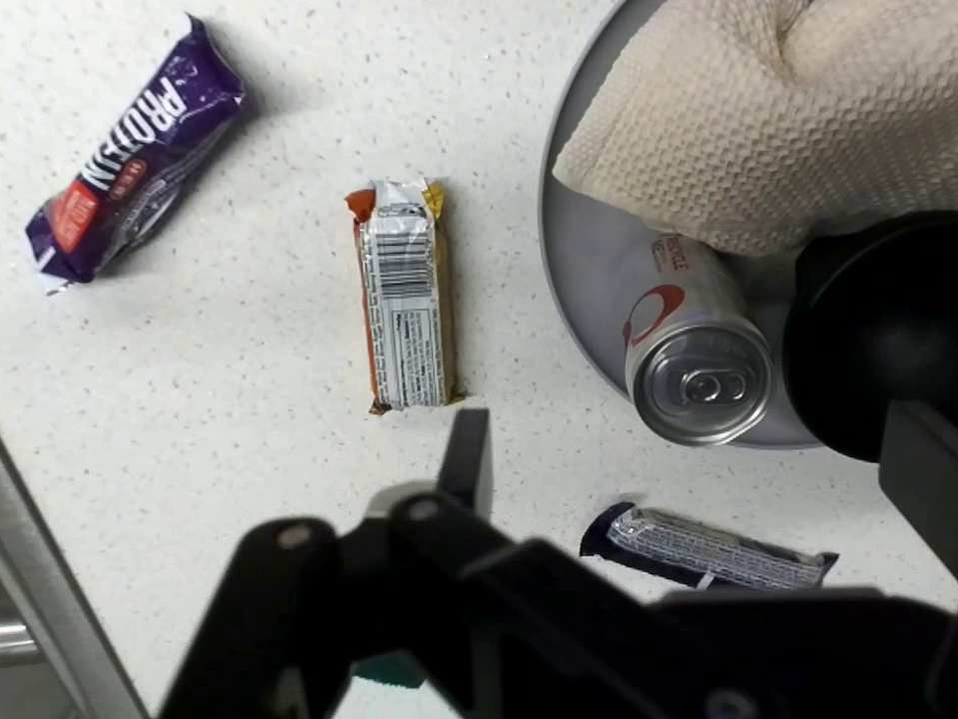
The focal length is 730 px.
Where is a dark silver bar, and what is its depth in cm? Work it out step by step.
Location: (718, 546)
Edges: (590, 526), (821, 585)
Size in the image = √((821 − 590)² + (585 − 526)²) = 238 px
True size ≈ 14.8 cm
Depth = focal length × true size / size in the image = 730 × 14.8 / 238 = 45.4 cm
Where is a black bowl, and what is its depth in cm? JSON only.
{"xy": [933, 321], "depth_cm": 35.2}
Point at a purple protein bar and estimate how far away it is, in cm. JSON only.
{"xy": [139, 155], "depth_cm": 31.5}
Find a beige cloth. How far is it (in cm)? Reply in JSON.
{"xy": [804, 120], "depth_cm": 27.4}
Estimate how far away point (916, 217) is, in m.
0.314
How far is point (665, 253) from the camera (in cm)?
34.4
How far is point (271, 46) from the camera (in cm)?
32.4
